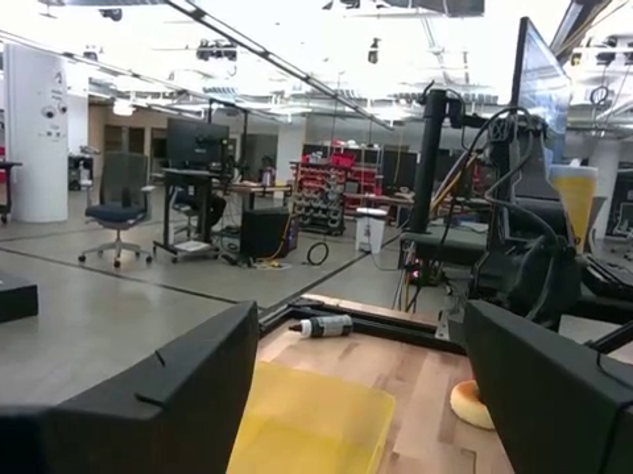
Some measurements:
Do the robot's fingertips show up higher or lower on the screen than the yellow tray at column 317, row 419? higher
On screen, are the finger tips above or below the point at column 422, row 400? above
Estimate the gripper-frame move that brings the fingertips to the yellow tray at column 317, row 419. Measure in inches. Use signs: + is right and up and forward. [-0.8, -12.0, +11.6]
